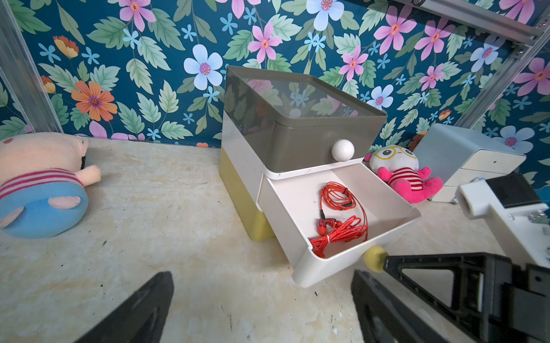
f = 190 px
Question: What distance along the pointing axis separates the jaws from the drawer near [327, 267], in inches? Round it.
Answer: 3 in

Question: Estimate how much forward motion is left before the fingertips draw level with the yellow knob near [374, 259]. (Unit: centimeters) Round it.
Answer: 10 cm

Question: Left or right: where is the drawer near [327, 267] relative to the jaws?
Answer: right

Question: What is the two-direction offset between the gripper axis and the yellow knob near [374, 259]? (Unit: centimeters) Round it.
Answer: 13 cm to the right and 10 cm down

